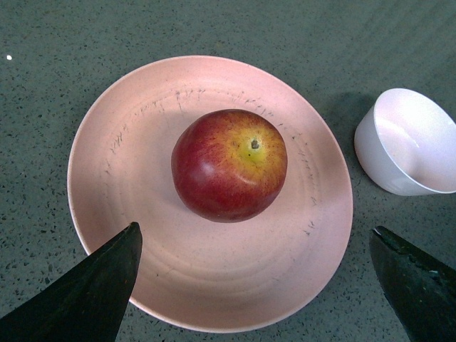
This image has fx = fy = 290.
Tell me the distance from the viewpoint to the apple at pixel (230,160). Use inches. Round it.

7in or so.

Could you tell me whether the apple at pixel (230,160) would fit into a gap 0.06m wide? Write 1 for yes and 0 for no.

0

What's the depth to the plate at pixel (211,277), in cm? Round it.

It's roughly 20cm from the lens.

